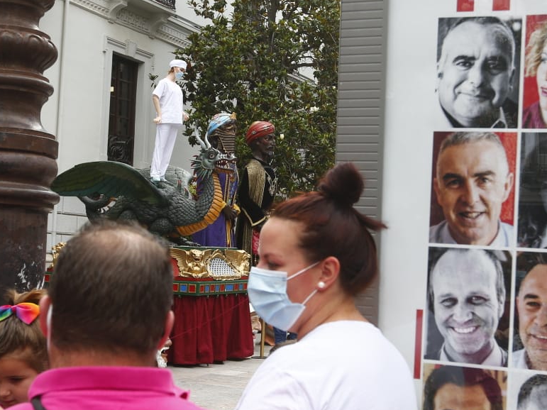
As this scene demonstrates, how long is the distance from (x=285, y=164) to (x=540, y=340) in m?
16.1

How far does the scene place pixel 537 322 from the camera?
114 inches

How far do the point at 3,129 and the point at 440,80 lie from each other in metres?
1.55

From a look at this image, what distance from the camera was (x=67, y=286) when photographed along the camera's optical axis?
1.61 metres

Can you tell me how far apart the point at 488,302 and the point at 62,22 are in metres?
17.2

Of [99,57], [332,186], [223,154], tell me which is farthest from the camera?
[99,57]

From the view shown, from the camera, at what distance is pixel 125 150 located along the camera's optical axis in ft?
70.0

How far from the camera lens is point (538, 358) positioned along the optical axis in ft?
9.50

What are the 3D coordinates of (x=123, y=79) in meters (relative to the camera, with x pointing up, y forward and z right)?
(2.91, 21.44, -3.47)

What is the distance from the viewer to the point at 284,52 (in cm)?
1946

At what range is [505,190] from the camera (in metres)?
2.98

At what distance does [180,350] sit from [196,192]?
1855 millimetres

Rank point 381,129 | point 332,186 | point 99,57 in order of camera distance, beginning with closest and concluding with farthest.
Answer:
point 332,186 < point 381,129 < point 99,57

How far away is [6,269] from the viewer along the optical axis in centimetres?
333

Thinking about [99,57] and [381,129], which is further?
[99,57]

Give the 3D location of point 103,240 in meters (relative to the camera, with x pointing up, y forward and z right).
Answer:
(-0.06, 1.64, -0.30)

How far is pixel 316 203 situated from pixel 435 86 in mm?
749

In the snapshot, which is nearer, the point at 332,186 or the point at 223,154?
the point at 332,186

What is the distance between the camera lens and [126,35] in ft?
68.8

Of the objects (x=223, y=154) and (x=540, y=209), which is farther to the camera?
(x=223, y=154)

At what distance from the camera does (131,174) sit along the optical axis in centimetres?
890

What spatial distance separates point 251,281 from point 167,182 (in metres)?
7.46

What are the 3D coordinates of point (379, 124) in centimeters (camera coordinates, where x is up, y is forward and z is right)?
(28, 317, 37)
